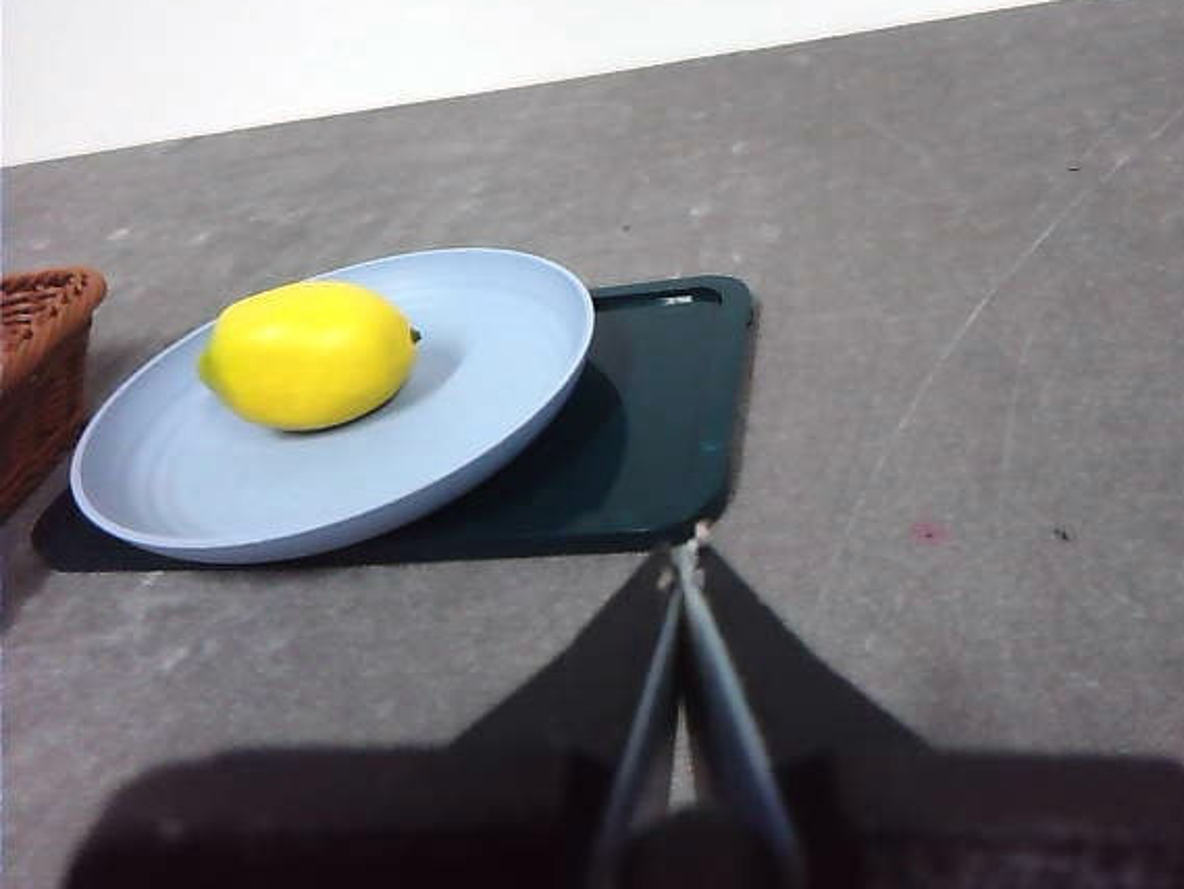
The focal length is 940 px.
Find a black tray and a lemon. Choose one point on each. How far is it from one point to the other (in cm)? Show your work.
Black tray: at (621, 473), depth: about 32.8 cm
Lemon: at (302, 357), depth: about 34.4 cm
Gap in the image plane: about 12.5 cm
Depth gap = 34.4 - 32.8 = 1.6 cm
Straight-line distance = sqrt(gap in the image plane^2 + depth gap^2) = sqrt(12.5^2 + 1.6^2) = 12.6 cm
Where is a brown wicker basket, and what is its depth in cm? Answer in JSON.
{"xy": [48, 307], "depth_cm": 39.0}
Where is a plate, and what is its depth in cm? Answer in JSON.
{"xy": [173, 473], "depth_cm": 36.2}
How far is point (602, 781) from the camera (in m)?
0.07
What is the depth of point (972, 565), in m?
0.27
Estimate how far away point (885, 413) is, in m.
0.34
